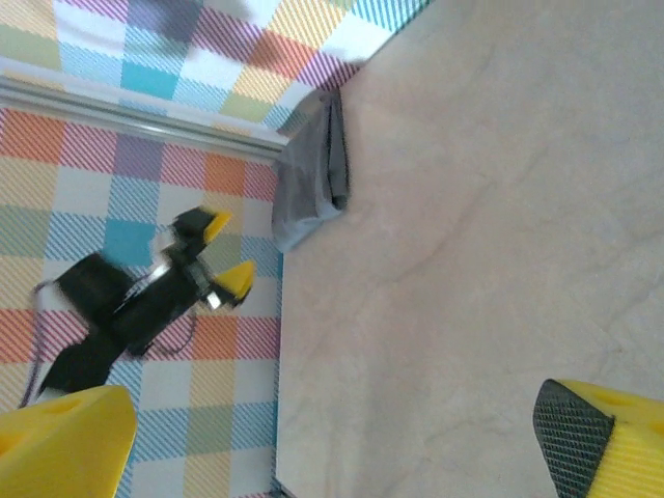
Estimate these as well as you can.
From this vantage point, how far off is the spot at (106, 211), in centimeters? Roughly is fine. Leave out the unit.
76

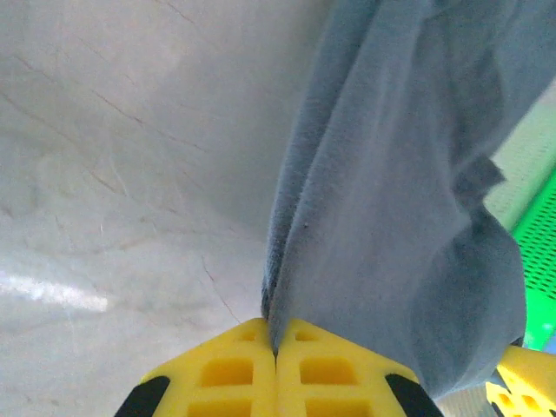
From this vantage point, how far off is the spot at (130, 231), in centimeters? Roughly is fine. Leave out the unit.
12

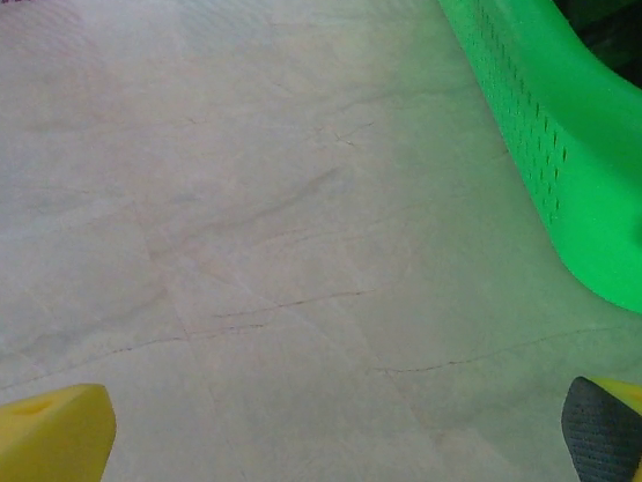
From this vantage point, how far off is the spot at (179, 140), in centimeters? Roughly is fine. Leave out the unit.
25

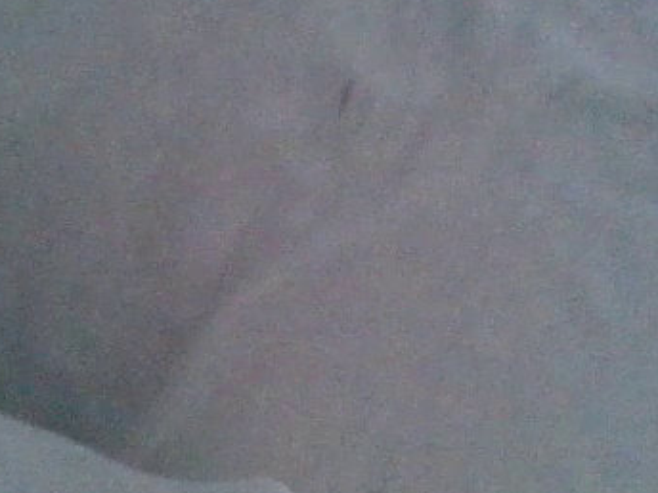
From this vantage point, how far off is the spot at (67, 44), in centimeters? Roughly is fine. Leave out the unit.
22

